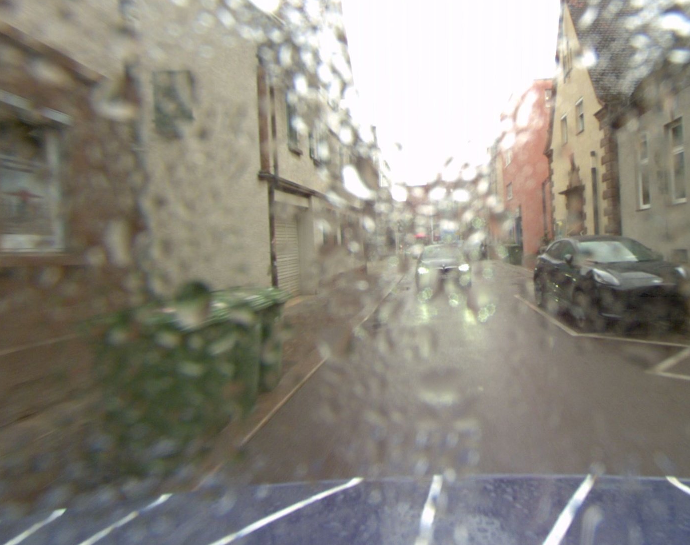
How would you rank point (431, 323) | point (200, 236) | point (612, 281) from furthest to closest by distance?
point (200, 236), point (431, 323), point (612, 281)

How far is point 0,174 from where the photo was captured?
4948 mm

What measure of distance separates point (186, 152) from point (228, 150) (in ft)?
3.02

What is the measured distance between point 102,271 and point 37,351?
1134 mm

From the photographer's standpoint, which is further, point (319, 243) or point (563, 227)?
point (563, 227)

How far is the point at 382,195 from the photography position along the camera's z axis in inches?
1953

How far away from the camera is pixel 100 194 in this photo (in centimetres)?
588

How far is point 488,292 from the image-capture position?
12842 millimetres

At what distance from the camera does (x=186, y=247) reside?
1110cm

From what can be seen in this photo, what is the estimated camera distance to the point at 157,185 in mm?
11052

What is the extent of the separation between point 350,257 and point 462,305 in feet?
29.6

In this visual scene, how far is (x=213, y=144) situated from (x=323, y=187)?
5390 mm

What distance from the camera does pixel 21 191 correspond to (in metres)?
5.16

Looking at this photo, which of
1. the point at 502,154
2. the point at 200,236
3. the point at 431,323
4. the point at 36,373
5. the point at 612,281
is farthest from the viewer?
the point at 502,154

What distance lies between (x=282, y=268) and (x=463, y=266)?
581 centimetres

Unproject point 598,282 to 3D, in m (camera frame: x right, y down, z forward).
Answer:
(3.94, 0.18, 6.40)

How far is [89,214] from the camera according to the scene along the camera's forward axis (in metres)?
5.72

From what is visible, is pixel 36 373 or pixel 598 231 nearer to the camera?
pixel 36 373

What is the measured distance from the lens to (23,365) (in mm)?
4871

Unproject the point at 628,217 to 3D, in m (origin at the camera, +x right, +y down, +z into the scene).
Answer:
(9.68, -1.86, 13.77)

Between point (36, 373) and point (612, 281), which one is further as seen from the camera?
point (612, 281)

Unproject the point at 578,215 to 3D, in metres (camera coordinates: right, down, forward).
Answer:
(10.85, -2.61, 19.16)

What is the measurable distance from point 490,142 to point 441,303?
1542 inches
